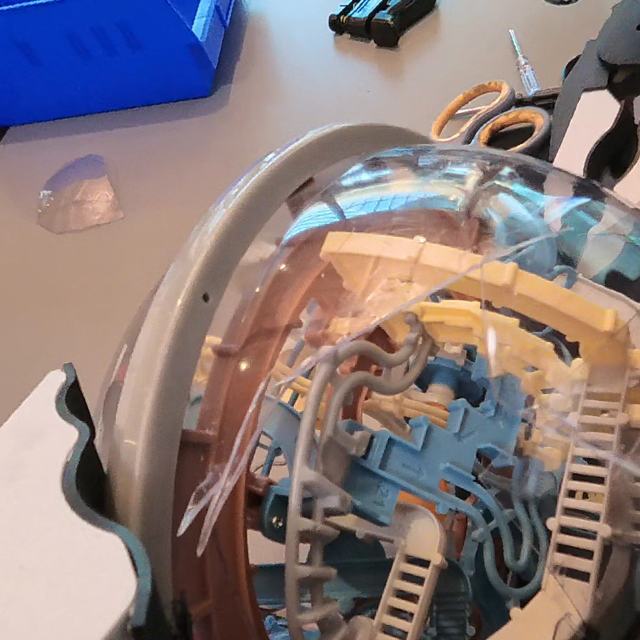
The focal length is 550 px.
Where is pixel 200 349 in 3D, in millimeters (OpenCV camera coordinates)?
(-23, 7, 117)

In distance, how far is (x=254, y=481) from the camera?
0.378 ft

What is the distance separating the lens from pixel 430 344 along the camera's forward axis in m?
0.136

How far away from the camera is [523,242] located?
137 mm

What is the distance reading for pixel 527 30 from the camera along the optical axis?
49.4cm

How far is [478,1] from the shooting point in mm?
536

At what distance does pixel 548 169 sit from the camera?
0.512ft

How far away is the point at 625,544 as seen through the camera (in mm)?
104

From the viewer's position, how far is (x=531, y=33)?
0.490 m

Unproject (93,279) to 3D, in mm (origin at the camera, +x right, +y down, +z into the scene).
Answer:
(-165, -27, 455)

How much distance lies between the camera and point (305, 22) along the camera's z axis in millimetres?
587
